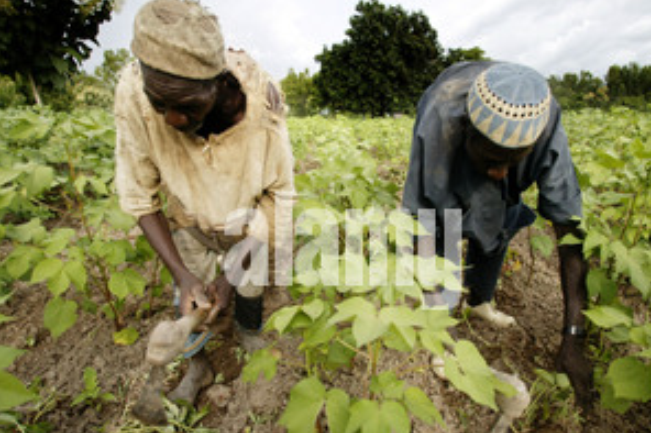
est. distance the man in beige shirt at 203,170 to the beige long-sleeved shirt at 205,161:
3 centimeters.
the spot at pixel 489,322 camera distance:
157 centimeters.
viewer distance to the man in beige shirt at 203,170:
124 centimeters.
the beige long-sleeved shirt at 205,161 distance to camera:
123 centimeters.
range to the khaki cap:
94 centimeters.
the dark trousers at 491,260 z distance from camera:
155 centimeters.
